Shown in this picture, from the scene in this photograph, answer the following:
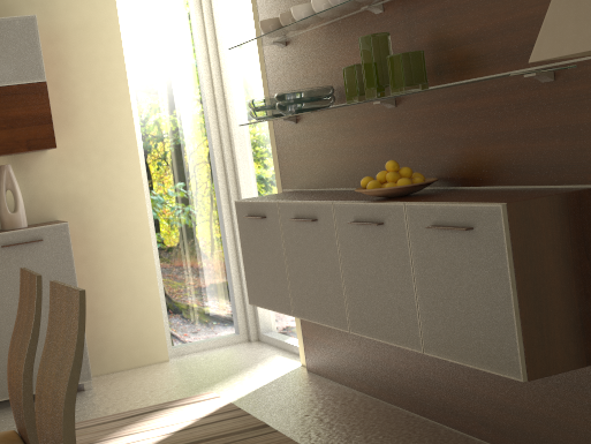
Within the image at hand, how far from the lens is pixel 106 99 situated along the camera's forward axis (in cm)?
641

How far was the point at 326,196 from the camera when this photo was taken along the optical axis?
4726mm

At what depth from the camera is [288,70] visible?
5394 mm

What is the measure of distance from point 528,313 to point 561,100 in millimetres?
716

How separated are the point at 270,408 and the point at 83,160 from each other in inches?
85.6

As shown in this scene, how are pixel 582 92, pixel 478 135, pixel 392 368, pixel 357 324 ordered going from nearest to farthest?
pixel 582 92
pixel 478 135
pixel 357 324
pixel 392 368

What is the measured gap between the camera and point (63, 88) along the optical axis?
631cm

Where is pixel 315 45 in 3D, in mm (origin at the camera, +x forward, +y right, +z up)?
(5050, 95, 871)

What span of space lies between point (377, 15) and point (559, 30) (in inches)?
75.4

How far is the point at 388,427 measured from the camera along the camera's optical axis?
4564 millimetres

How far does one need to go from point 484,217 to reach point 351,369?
2.12 meters

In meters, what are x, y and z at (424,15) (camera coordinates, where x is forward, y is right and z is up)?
(4.09, 0.51, 0.82)

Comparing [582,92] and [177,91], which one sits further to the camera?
[177,91]

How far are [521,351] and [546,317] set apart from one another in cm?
14

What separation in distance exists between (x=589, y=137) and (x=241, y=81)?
349 cm

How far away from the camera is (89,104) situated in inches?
251

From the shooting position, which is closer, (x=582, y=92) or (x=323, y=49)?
(x=582, y=92)

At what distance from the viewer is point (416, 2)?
13.5 ft

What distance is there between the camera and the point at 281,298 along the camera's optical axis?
199 inches

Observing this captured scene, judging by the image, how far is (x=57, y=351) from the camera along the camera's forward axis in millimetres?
2803

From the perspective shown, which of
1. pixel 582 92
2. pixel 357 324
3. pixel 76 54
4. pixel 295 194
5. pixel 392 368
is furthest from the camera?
pixel 76 54

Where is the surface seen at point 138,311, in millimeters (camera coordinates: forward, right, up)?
(6531, -1008, -577)

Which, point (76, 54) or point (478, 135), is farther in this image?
point (76, 54)
